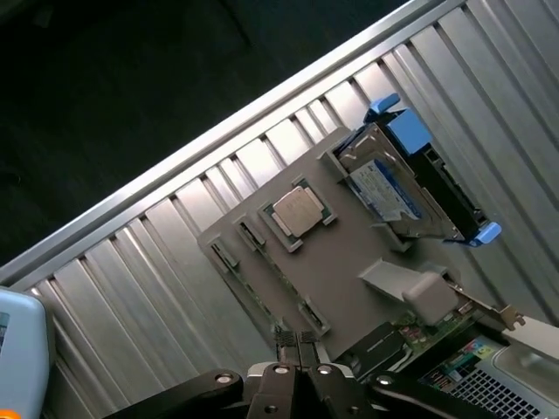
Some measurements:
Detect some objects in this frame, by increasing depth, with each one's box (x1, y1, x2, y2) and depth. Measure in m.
- hard drive: [332, 93, 501, 247], 0.244 m
- light blue plastic device: [0, 287, 55, 419], 0.330 m
- computer processor chip: [272, 186, 324, 237], 0.359 m

